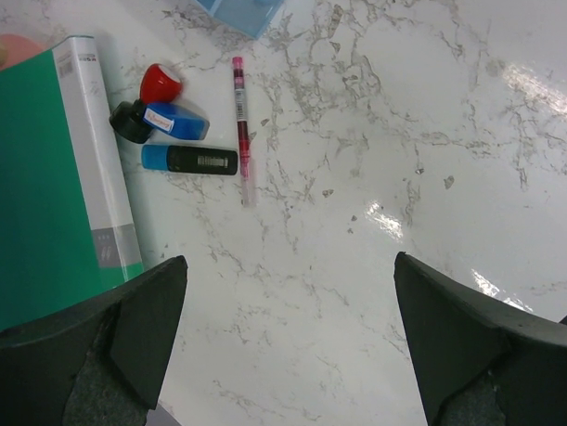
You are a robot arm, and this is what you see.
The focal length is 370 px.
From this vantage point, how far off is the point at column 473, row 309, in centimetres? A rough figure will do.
9
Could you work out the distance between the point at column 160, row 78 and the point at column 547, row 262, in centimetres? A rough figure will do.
37
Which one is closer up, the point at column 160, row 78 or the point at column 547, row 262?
point at column 547, row 262
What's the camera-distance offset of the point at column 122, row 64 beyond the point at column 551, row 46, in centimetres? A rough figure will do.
13
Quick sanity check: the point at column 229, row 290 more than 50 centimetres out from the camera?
no
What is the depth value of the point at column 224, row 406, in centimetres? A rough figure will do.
42
